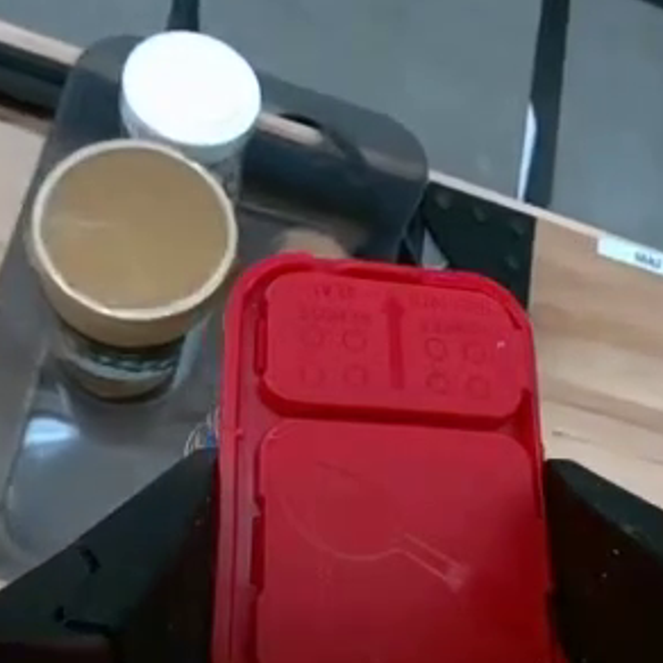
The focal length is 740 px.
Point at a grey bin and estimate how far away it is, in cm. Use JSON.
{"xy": [10, 441], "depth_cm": 29.9}
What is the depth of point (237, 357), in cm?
10.2
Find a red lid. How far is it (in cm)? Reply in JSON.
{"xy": [382, 484], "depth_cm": 9.6}
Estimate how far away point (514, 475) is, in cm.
10.0
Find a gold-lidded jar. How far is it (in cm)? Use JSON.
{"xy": [130, 237], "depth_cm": 22.0}
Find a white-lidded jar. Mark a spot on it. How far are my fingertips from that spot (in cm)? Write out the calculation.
Where the fingertips would meet: at (388, 487), depth ≈ 10.9 cm
White-lidded jar: at (189, 89), depth ≈ 24.2 cm
Forward = object depth − fingertip depth = 24.2 − 10.9 = 13.3 cm
Right of the fingertips ≈ -5.2 cm
Down from the fingertips ≈ -10.8 cm
Straight-line distance = √(forward² + right² + down²) = √(13.3² + (-5.2)² + (-10.8)²) = 17.9 cm
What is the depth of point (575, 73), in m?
1.73
